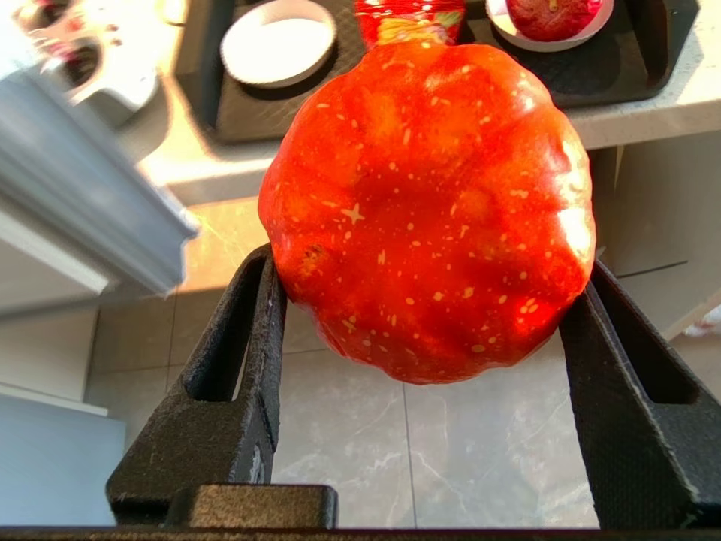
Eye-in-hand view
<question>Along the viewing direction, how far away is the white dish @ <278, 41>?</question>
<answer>18.7 inches</answer>
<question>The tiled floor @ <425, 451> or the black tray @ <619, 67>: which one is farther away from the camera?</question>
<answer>The tiled floor</answer>
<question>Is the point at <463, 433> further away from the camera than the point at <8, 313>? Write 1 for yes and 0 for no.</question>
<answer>1</answer>
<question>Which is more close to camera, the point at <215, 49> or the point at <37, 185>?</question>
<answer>The point at <37, 185></answer>
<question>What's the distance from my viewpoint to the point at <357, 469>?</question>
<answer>43.5 inches</answer>
